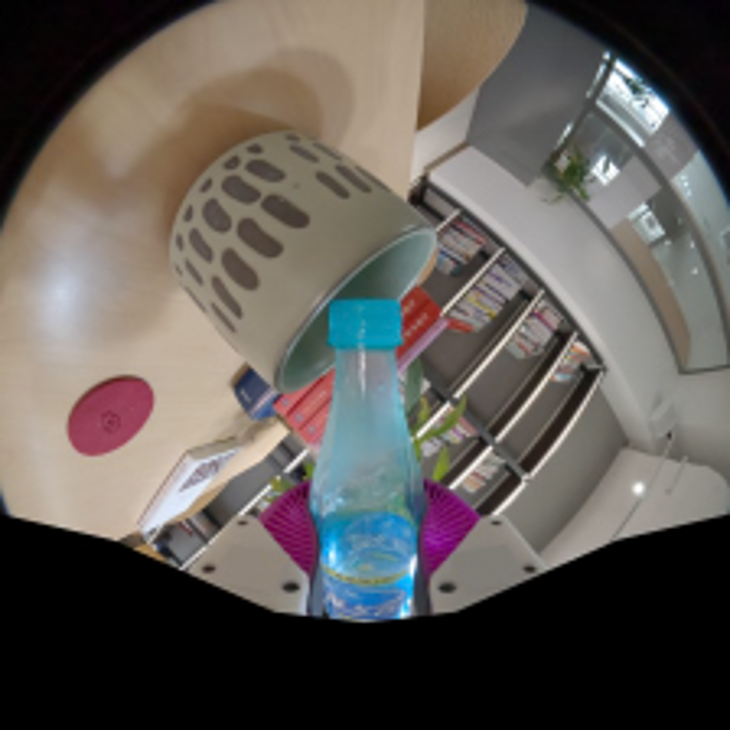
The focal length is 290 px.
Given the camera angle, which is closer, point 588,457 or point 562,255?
point 562,255

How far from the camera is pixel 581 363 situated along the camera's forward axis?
188.6cm

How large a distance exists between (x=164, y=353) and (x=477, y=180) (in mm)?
2244

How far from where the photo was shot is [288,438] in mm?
1959

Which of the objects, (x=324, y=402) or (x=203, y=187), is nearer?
(x=203, y=187)

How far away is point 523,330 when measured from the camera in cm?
176.9

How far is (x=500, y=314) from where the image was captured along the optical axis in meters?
1.98

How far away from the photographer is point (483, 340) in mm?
1982

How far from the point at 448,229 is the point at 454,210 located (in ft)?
0.75

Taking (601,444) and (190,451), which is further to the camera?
(601,444)

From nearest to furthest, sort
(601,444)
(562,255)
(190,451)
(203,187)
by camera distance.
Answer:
(203,187), (190,451), (562,255), (601,444)

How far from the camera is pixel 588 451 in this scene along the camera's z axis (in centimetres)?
185.1

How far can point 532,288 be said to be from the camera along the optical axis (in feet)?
6.09

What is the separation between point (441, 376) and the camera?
199.0 cm

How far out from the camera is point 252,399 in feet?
0.92

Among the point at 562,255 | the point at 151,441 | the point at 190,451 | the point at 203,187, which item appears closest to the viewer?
the point at 203,187

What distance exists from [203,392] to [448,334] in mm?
1932

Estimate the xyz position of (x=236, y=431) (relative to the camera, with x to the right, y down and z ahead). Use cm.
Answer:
(-22.0, 11.5, 44.0)

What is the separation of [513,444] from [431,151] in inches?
88.14

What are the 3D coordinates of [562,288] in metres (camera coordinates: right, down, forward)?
(1.357, -0.524, 1.574)

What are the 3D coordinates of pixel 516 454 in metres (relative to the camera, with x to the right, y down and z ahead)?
(1.156, 0.696, 1.893)

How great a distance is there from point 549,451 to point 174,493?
6.920 feet

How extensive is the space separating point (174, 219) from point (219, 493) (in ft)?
8.47
